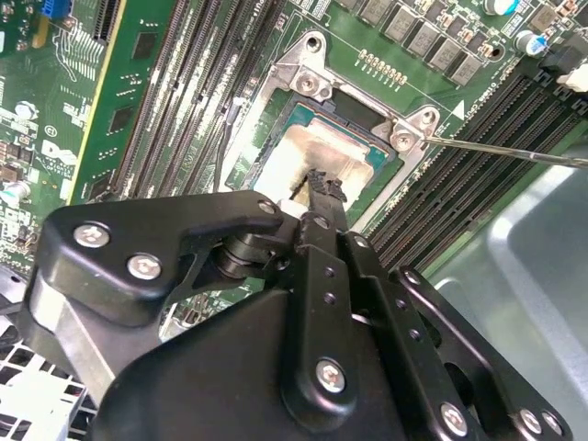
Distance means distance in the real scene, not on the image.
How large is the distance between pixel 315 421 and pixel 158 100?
0.440 ft

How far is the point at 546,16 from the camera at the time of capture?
0.128m

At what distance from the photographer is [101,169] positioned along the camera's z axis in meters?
0.147

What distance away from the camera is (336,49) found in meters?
0.137

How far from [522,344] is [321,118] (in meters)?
0.121

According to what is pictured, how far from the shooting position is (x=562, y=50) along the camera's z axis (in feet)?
0.402

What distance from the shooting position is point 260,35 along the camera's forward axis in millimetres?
135

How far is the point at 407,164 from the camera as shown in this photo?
0.532 ft

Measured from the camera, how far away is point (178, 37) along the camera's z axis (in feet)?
0.440

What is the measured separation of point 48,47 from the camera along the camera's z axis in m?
0.139

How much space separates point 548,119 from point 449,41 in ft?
0.188

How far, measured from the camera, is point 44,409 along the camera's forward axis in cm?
22.2

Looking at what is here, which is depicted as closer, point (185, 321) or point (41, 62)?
point (41, 62)

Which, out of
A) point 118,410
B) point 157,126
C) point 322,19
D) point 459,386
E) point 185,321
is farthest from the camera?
point 185,321

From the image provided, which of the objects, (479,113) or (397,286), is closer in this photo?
(397,286)

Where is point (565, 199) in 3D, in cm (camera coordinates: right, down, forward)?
(11.8, -0.8, 15.6)

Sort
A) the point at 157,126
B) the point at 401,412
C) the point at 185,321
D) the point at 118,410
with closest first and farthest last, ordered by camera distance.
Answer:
the point at 118,410, the point at 401,412, the point at 157,126, the point at 185,321

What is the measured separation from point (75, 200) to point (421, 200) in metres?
0.149

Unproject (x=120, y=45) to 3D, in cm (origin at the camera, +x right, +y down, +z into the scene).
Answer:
(-5.2, -5.3, 11.0)

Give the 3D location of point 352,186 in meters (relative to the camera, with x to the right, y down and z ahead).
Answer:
(0.026, -0.014, 0.161)

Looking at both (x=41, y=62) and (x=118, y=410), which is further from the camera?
(x=41, y=62)

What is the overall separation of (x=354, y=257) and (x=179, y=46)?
10.1 cm

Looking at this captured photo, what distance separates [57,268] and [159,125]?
0.340 ft
